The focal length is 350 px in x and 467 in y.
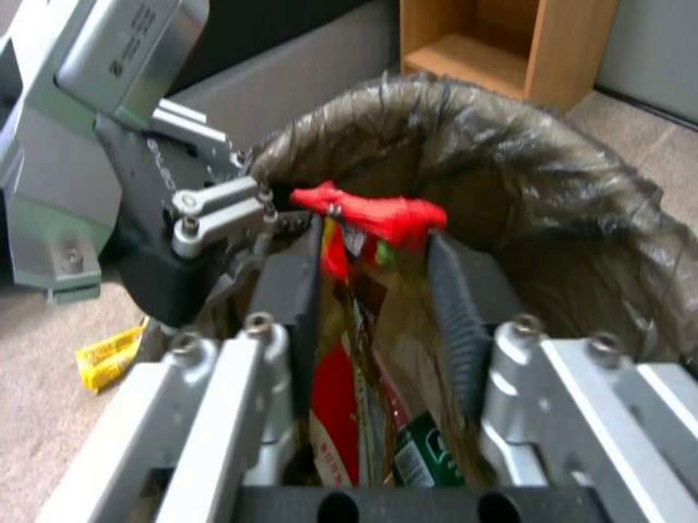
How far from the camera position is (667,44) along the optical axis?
756 mm

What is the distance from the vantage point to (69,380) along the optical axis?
0.630 m

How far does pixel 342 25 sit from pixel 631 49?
687 millimetres

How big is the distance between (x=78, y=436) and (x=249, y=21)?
0.670 m

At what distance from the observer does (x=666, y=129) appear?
0.765 metres

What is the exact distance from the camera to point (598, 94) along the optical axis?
2.874 ft

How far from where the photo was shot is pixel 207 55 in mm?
740

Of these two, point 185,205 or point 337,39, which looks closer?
point 185,205

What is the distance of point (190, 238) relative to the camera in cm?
14.4

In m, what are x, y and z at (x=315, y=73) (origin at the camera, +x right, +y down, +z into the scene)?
(-0.085, -0.367, 0.913)

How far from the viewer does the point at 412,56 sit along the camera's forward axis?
98.5cm

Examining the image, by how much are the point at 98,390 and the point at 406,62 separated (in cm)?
91.0

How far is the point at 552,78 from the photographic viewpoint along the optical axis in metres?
0.736

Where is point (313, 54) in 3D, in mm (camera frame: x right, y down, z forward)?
(-89, -390, 882)

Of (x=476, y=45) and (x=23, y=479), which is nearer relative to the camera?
(x=23, y=479)

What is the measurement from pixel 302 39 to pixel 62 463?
2.553 feet

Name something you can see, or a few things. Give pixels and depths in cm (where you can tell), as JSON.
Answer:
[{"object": "yellow wrapper", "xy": [109, 357], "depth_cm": 61.6}, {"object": "red packet", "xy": [371, 214]}]

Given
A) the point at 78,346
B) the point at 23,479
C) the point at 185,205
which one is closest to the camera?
the point at 185,205
